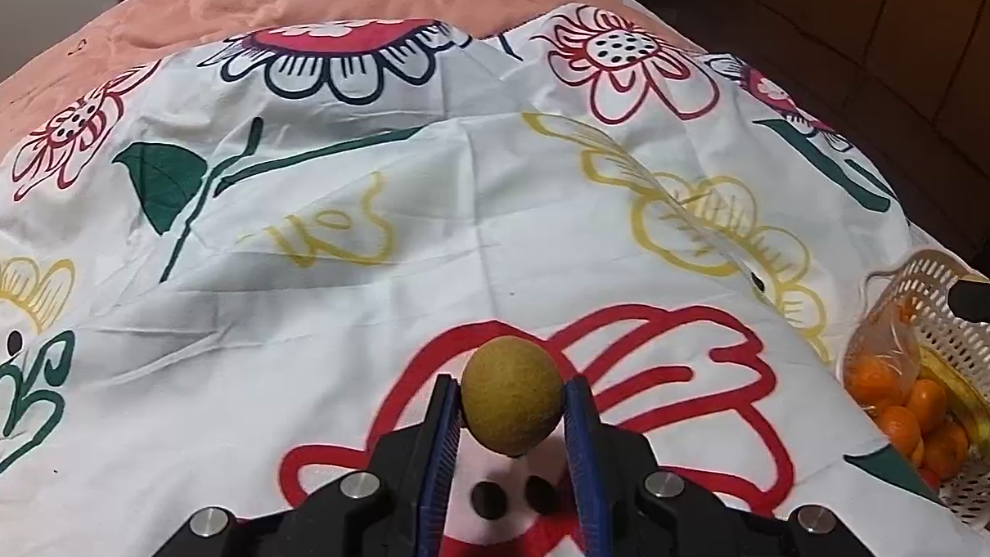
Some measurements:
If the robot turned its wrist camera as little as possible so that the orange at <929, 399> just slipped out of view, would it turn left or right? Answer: Left
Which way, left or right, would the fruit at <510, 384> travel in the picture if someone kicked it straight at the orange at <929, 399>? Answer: Right
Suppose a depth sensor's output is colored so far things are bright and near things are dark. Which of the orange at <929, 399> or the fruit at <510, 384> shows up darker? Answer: The fruit
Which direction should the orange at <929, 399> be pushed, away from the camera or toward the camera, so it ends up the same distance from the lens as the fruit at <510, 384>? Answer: Toward the camera
